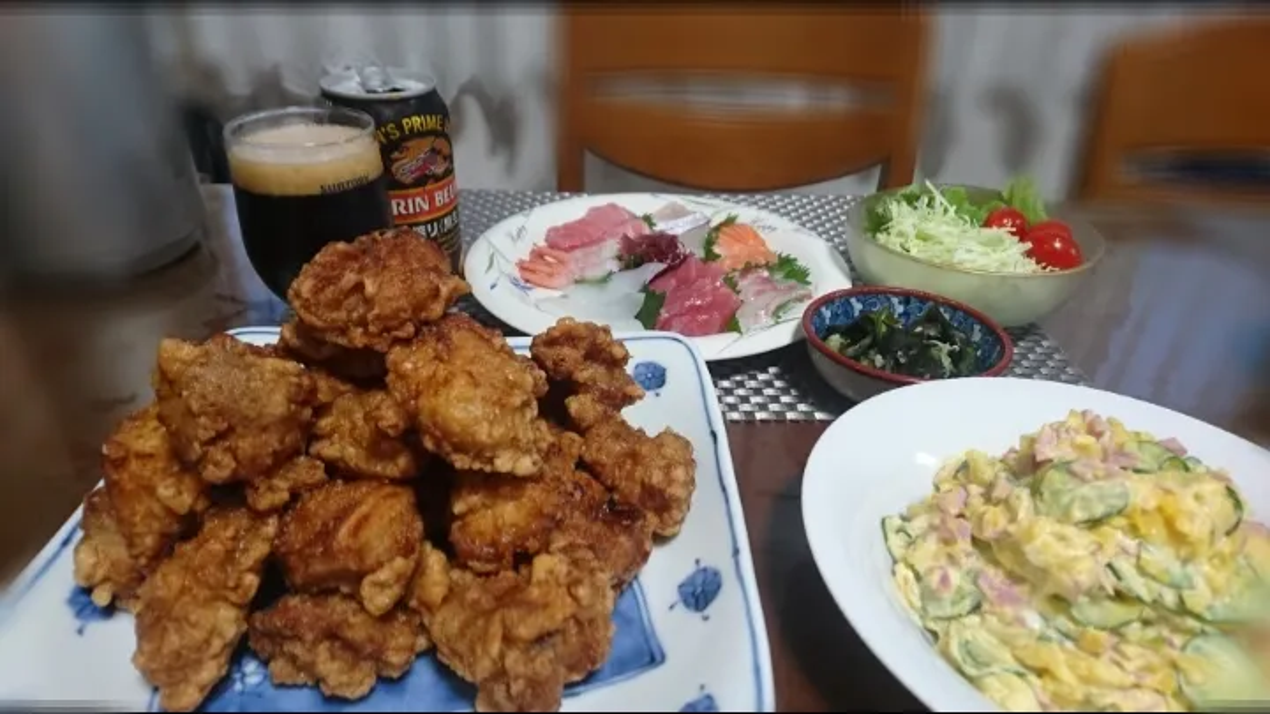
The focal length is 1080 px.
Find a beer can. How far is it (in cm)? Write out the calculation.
Position in the image: (408, 147)
Opposite edges: (371, 67), (461, 268)
Apparent size = √((461 - 371)² + (268 - 67)²) = 220 px
Actual size ≈ 12.6 cm
Distance = focal length × actual size / apparent size = 1080 × 12.6 / 220 = 61.9 cm
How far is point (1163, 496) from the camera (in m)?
0.444
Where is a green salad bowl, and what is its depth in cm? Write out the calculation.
Position in the image: (974, 282)
Opposite edges: (847, 252), (1082, 281)
Apparent size = √((1082 - 847)² + (281 - 252)²) = 237 px
Actual size ≈ 13.9 cm
Distance = focal length × actual size / apparent size = 1080 × 13.9 / 237 = 63.3 cm
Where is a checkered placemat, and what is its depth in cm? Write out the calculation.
Position in the image: (782, 365)
Opposite edges: (464, 233), (1083, 381)
Apparent size = √((1083 - 464)² + (381 - 233)²) = 636 px
Actual size ≈ 36.3 cm
Distance = focal length × actual size / apparent size = 1080 × 36.3 / 636 = 61.6 cm
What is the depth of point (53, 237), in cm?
61.9
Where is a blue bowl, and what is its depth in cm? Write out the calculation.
Position in the image: (905, 312)
Opposite edges: (806, 337), (1008, 335)
Apparent size = √((1008 - 806)² + (337 - 335)²) = 202 px
Actual size ≈ 11.1 cm
Distance = focal length × actual size / apparent size = 1080 × 11.1 / 202 = 59.3 cm
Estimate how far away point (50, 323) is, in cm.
63.6
